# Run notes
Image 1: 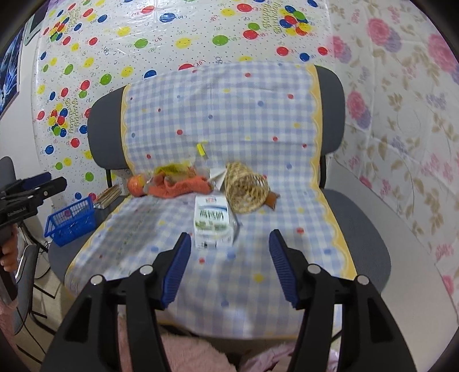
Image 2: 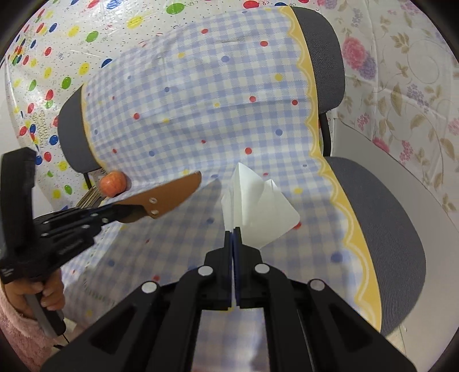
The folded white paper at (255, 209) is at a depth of 0.138 metres.
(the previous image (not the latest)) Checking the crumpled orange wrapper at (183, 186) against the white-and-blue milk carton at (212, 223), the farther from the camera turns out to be the crumpled orange wrapper.
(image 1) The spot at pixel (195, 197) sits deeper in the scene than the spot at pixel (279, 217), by 0.099 metres.
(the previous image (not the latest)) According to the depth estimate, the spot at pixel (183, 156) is 0.466 metres from the camera.
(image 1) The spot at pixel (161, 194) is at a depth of 0.446 metres.
